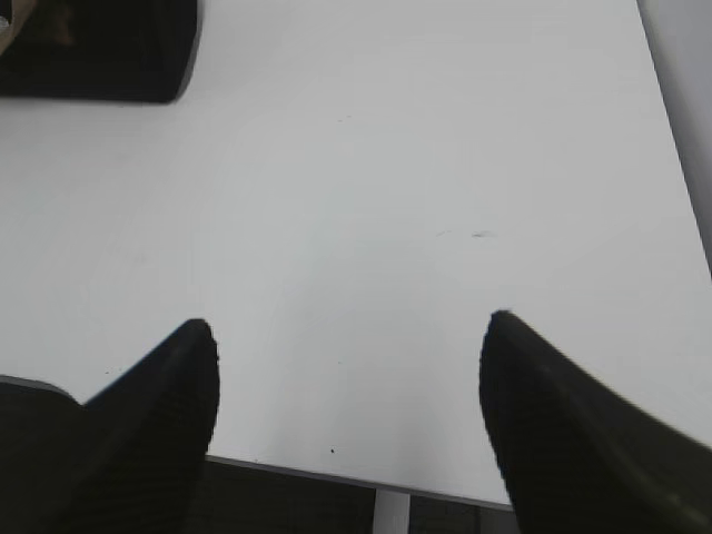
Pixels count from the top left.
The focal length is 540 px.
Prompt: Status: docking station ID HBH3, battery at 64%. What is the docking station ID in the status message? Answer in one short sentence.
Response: The docking station ID is HBH3.

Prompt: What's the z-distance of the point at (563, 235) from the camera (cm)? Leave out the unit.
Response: 39.9

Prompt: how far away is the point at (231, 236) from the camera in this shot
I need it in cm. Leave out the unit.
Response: 37.1

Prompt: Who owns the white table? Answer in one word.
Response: Unknown

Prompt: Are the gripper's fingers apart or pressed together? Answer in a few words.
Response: Spread apart.

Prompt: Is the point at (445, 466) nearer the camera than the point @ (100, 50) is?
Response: Yes.

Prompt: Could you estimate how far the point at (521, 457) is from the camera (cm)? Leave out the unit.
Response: 10.0

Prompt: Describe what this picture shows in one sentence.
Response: A white tabletop is seen from above, with two dark gripper fingers at the bottom and part of a dark object in the top left corner.

